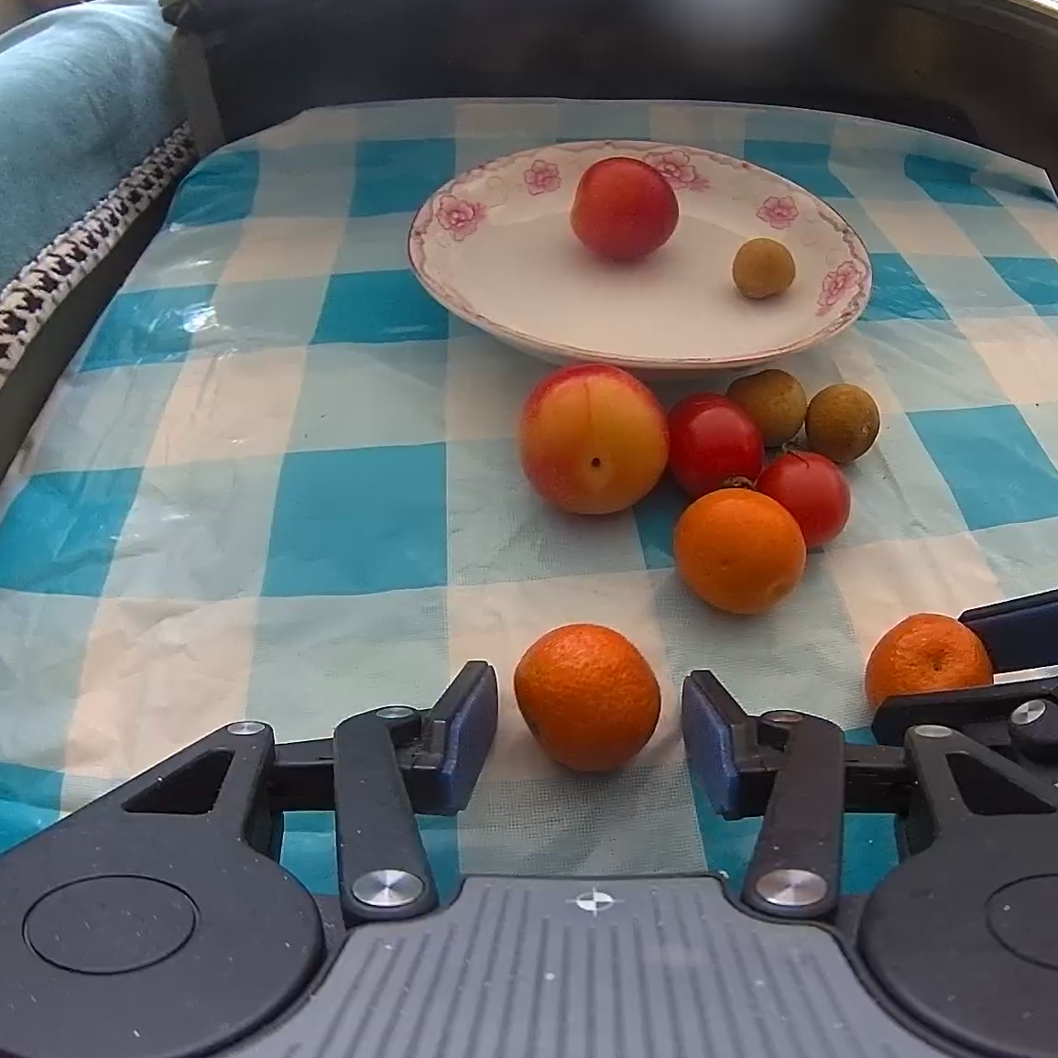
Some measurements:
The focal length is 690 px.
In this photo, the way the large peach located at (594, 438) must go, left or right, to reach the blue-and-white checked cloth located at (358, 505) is left.
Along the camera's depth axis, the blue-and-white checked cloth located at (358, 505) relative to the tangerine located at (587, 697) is farther.
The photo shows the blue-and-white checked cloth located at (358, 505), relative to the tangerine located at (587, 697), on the left.
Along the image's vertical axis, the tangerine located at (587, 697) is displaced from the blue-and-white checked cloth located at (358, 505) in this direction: down.
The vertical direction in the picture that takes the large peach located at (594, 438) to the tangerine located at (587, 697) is down.
